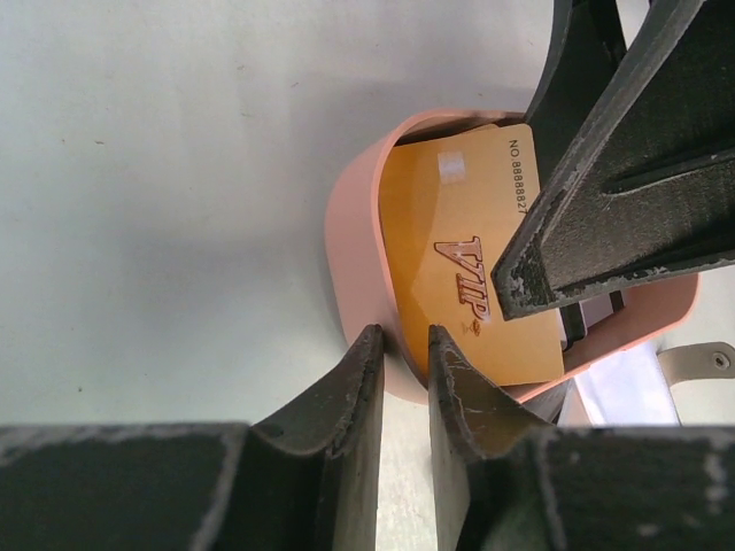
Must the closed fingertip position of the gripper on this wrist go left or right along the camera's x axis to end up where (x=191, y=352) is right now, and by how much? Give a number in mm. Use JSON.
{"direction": "left", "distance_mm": 64}

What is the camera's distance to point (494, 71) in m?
0.235

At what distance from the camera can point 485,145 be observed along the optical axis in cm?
16.4

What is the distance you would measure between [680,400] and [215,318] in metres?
0.279

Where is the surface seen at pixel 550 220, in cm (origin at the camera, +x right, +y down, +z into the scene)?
(4.2, -1.2, 10.9)

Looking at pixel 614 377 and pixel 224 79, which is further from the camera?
pixel 614 377

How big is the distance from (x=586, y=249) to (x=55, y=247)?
137mm

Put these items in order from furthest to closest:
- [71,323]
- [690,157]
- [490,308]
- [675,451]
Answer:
[490,308] > [71,323] > [690,157] > [675,451]

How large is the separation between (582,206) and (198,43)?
5.21 inches

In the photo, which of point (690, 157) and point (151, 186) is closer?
point (690, 157)

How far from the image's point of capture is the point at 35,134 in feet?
0.459

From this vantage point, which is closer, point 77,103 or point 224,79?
point 77,103

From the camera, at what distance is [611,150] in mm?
105

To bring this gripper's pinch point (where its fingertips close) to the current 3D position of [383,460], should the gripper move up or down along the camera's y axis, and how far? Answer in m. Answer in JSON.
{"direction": "down", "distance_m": 0.049}

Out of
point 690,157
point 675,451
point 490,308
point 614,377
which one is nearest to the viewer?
point 675,451

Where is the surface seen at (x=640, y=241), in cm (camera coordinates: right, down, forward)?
(6.3, -0.8, 10.8)

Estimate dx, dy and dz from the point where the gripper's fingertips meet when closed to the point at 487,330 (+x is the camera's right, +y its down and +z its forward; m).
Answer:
(0.029, 0.000, 0.014)

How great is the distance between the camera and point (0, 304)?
0.132 m

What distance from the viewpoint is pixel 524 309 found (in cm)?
11.5

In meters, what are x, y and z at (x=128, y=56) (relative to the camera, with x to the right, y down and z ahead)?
(-0.071, -0.066, 0.154)

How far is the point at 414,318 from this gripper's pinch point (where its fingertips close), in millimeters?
11

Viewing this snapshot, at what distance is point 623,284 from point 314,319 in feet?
0.331

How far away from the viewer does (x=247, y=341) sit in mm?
161

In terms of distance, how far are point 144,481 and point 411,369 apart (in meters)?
0.114

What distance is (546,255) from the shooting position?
11.1 cm

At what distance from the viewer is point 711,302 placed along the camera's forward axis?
0.319 meters

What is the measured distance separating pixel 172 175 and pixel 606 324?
0.551ft
